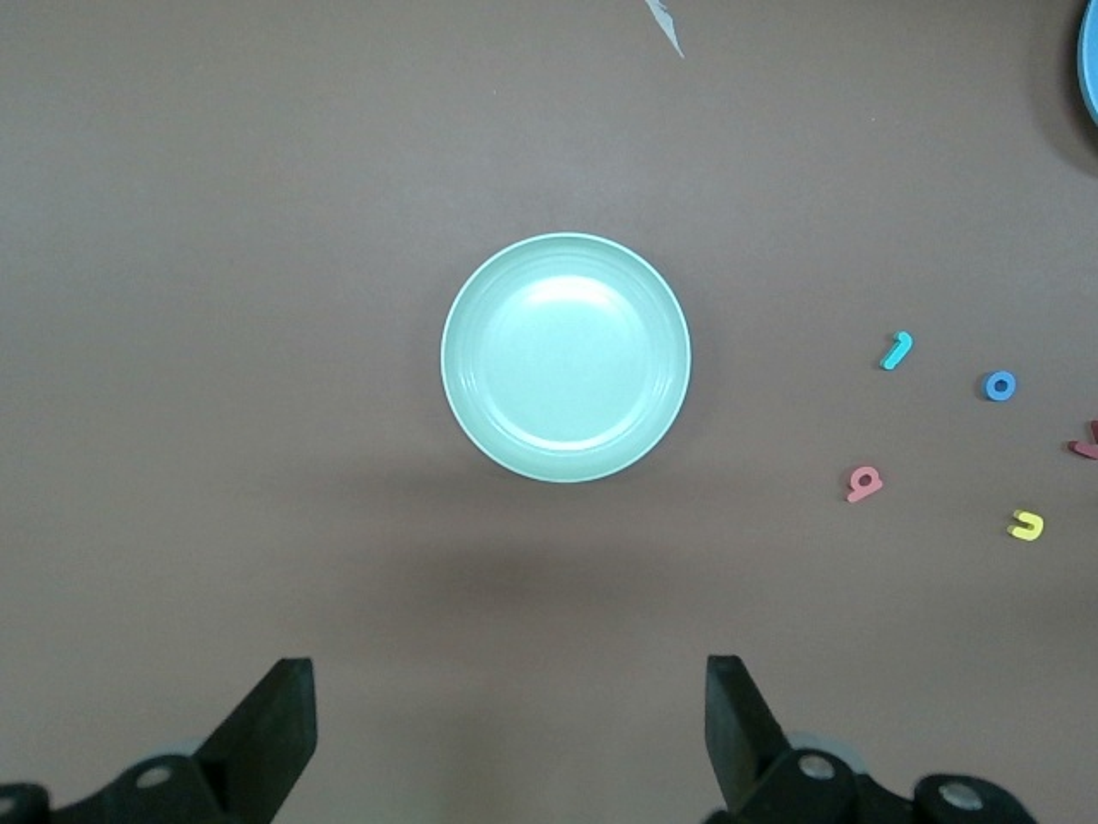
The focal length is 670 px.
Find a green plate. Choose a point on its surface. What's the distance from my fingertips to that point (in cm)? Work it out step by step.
Where the fingertips would meet: at (512, 671), depth ≈ 16.4 cm
Green plate: at (567, 339), depth ≈ 54.4 cm
Forward = object depth - fingertip depth = 54.4 - 16.4 = 38.0 cm
Right of the fingertips ≈ 2.1 cm
Down from the fingertips ≈ -12.8 cm
Distance = sqrt(forward^2 + right^2 + down^2) = sqrt(38.0^2 + 2.1^2 + (-12.8)^2) = 40.2 cm
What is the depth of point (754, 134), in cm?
52.7
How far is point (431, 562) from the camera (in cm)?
57.7
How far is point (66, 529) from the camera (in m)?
0.569
